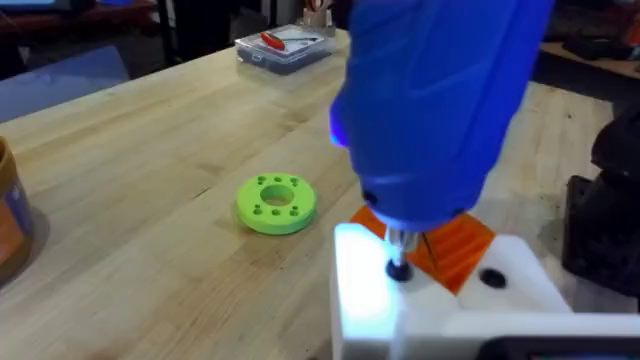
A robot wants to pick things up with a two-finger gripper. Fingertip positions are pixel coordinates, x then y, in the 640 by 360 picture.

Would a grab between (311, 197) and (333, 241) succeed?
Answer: No

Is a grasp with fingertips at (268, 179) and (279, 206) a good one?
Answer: Yes

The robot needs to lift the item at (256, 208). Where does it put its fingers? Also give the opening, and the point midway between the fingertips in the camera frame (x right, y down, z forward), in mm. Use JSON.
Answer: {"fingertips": [[274, 202], [289, 248]], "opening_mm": 72, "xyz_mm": [-39, 44, 392]}

